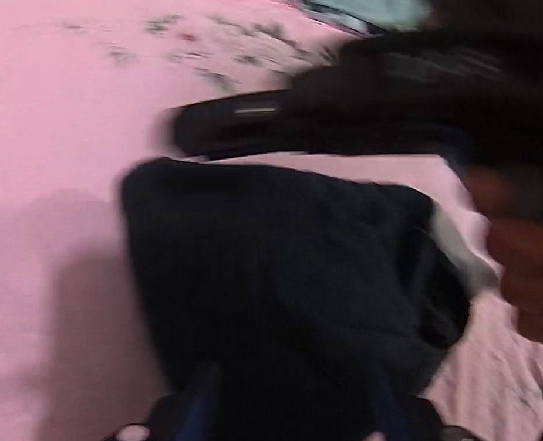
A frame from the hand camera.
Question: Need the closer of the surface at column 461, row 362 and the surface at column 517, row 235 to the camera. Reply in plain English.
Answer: Closer: the surface at column 517, row 235

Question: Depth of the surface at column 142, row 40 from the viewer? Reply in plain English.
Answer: Estimated at 350 millimeters.

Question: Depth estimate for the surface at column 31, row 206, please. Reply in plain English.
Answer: I'd say 198 millimeters.

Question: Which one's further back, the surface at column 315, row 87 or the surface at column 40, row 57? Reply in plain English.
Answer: The surface at column 40, row 57, by depth.

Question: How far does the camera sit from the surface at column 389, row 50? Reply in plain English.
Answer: 76 millimeters or so.

